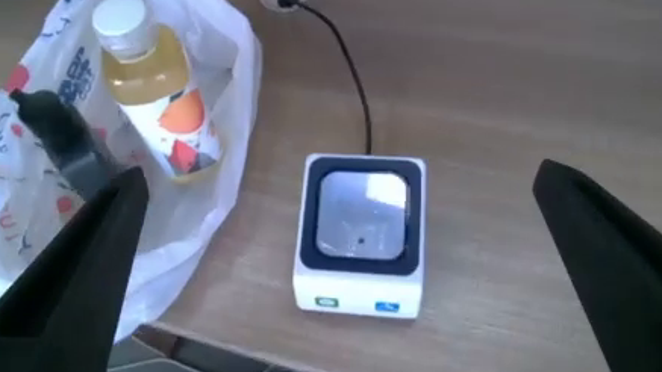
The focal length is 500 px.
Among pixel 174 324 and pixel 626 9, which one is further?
pixel 626 9

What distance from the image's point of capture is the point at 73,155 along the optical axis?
37.1 cm

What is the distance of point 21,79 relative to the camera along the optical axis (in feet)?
1.312

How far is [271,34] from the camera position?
22.57 inches

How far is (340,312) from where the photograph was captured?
0.383 metres

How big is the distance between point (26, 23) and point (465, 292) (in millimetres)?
614

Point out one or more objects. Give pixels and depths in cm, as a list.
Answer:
- pump bottle [67, 139]: 36.8 cm
- yellow bottle [158, 86]: 35.5 cm

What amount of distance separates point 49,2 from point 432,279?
0.597 metres

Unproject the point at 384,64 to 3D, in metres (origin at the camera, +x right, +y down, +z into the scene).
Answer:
(0.057, -0.130, 0.540)

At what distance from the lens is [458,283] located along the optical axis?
0.404m

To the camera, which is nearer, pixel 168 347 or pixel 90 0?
pixel 90 0

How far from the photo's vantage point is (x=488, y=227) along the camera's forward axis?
42.8 centimetres

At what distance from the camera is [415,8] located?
0.592 meters

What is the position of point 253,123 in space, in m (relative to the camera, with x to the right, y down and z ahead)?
(-0.075, -0.061, 0.482)

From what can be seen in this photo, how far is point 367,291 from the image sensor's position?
35.5 cm

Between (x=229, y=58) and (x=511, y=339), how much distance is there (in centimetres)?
37.5

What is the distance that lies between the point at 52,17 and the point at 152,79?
6.09 inches

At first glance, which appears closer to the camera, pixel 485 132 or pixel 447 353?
pixel 447 353
